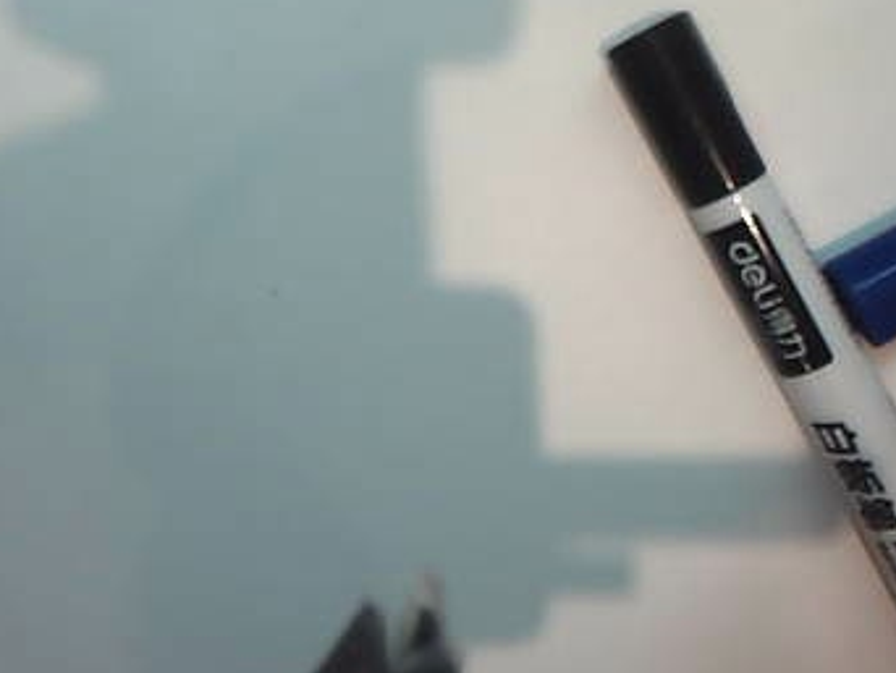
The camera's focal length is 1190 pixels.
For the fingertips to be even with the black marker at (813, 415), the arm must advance 9.0 centimeters.
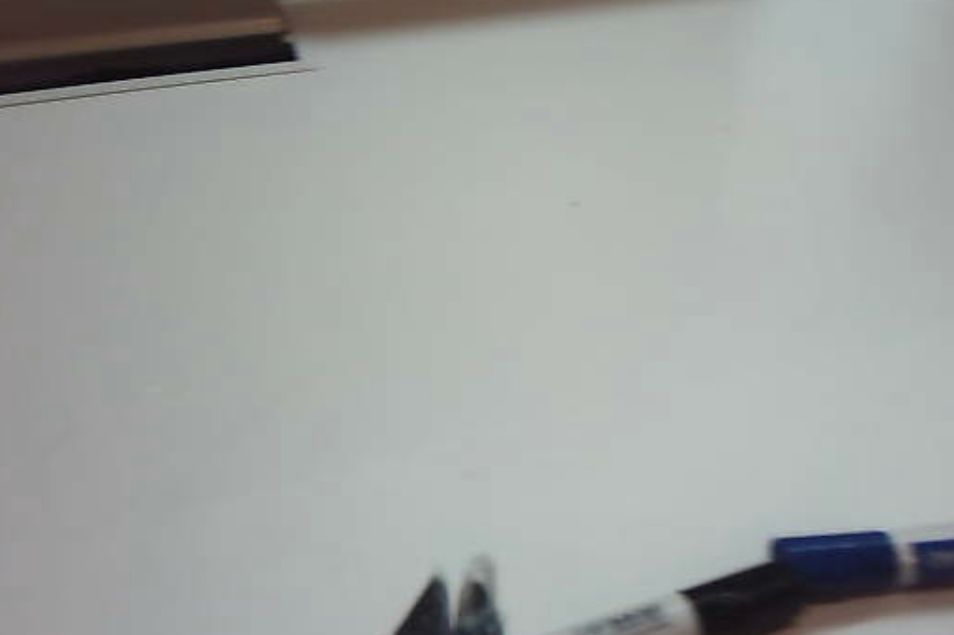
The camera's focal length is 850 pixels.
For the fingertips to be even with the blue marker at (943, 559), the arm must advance 9.9 centimeters.
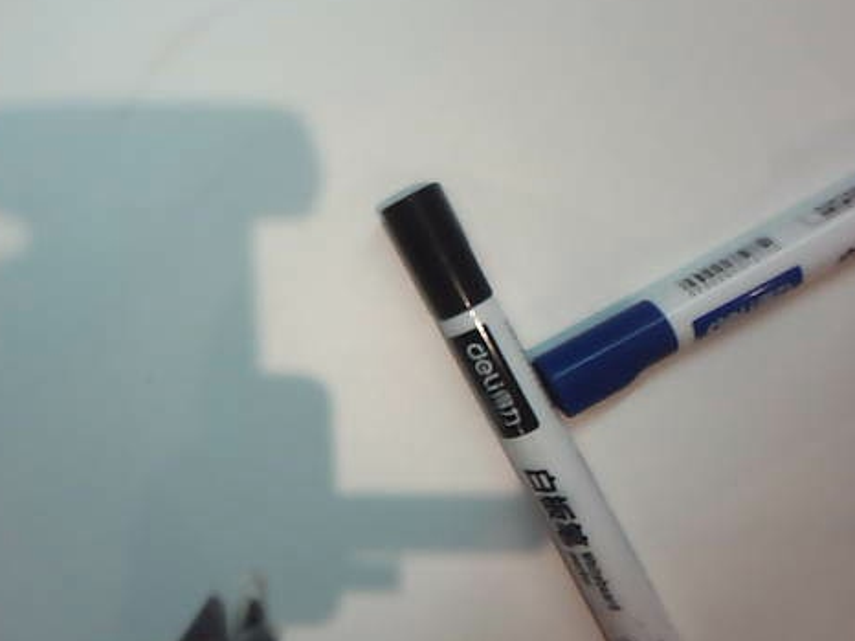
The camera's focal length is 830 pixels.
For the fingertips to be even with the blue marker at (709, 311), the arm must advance 10.5 centimeters.
